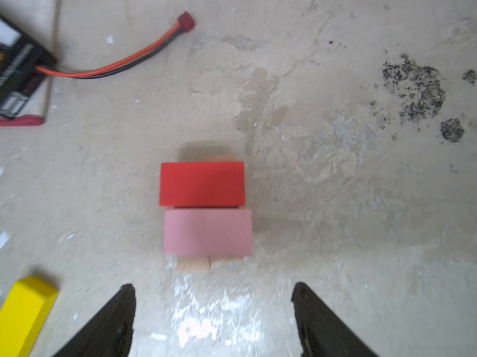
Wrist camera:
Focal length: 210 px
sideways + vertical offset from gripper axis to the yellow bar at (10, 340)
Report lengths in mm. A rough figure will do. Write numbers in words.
left: one hundred forty-eight millimetres, down: seventy-nine millimetres

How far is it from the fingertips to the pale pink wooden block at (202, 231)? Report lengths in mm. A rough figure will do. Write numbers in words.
forty-seven millimetres

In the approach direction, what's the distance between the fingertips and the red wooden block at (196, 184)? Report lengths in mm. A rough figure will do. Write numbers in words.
sixty-five millimetres

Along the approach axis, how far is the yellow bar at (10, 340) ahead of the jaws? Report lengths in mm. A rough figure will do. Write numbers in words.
twenty-four millimetres

